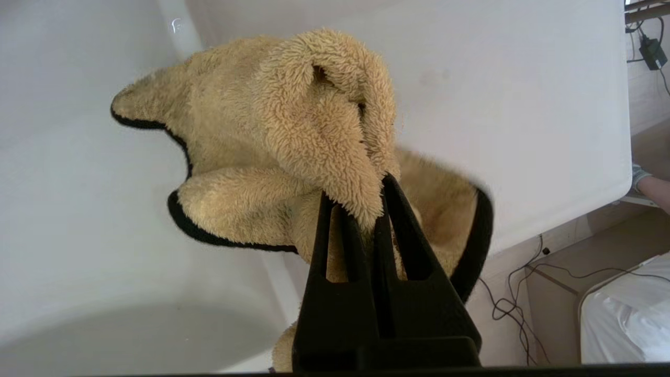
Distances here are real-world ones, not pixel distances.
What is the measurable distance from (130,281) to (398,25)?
0.334 m

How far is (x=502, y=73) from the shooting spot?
30.5 cm

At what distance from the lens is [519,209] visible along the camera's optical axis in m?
0.340

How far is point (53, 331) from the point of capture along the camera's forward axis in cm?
31.1

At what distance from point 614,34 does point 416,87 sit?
20.5 centimetres

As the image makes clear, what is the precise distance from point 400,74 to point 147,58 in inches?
8.29

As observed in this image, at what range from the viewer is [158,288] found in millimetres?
316

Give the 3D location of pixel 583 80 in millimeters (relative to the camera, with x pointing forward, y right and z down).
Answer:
(323, 240, -106)

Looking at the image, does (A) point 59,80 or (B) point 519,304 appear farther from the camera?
(B) point 519,304

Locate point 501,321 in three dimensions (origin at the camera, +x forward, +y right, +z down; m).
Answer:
(1.538, 0.757, 0.605)

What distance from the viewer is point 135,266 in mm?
312

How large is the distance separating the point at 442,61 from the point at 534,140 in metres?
0.124

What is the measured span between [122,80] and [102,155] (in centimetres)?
6.7

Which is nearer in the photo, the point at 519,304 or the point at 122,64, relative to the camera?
the point at 122,64

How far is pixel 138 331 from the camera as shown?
1.024ft

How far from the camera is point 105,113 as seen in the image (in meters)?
0.283

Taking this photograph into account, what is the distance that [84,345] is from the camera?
311mm

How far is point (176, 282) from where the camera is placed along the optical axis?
316 mm

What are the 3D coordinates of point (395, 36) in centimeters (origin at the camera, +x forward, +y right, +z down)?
(28.3, 5.0, -13.0)

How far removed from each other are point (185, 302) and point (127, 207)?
0.336 ft
